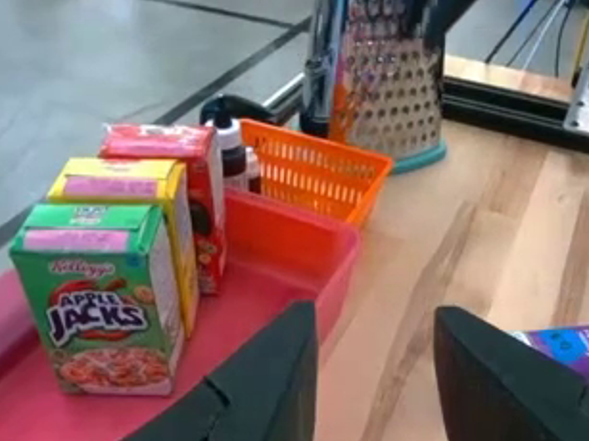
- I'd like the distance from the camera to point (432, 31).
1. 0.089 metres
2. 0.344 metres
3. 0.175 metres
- 2.
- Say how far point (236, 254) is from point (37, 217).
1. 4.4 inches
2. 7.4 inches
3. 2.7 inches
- 2.
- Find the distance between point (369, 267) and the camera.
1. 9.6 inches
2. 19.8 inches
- 2.
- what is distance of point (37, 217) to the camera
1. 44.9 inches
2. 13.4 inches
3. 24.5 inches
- 2.
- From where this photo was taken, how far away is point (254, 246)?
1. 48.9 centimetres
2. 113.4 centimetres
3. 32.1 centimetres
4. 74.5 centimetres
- 1.
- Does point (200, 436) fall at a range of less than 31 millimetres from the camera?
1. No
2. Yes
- 1.
